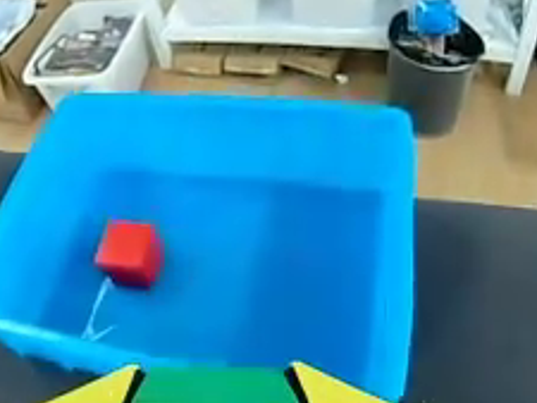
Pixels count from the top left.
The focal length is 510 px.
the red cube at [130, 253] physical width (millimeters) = 37
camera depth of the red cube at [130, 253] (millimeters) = 286
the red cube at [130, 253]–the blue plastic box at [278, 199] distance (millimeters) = 104
